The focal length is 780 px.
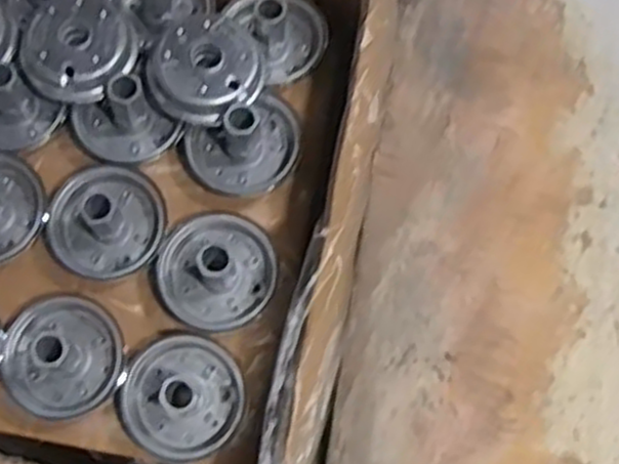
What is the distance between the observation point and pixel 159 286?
0.587 meters

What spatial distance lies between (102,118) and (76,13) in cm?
8.3

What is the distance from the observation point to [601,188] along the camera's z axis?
61.2cm

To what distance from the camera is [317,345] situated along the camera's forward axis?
52.9cm

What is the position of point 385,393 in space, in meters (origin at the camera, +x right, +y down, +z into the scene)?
(0.052, 0.113, 0.540)

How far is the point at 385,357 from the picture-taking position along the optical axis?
0.551 metres

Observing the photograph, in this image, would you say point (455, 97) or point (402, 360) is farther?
point (455, 97)

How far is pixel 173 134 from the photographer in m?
0.631

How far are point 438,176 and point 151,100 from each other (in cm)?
23.6

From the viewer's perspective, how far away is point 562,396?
54.6 centimetres

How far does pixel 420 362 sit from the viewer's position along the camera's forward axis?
55.1cm

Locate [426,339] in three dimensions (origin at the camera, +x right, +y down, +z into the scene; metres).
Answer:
(0.082, 0.077, 0.558)

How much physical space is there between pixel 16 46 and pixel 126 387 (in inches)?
11.39

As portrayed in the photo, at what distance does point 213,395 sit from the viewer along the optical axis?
581 mm

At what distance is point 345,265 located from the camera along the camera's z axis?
0.550 m

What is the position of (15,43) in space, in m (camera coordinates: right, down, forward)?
(-0.238, -0.152, 0.624)

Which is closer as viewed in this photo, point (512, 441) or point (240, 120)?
point (512, 441)

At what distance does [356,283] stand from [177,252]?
141 millimetres

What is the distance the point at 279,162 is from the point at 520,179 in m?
0.186

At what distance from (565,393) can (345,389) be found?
0.492 ft

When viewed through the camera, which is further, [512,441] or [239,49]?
[239,49]
